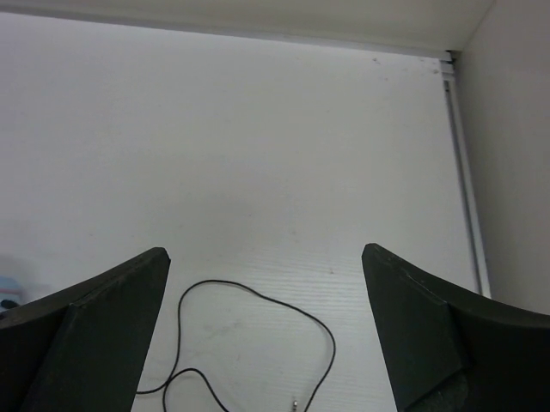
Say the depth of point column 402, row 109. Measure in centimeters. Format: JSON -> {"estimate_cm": 52.3}
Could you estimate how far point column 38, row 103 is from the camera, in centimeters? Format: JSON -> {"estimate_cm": 49.1}
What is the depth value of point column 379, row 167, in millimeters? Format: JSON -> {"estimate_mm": 477}
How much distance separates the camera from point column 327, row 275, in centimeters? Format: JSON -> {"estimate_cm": 41.0}
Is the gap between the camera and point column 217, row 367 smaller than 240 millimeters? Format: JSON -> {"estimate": false}
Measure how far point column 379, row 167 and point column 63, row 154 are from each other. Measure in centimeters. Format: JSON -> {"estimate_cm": 43.6}
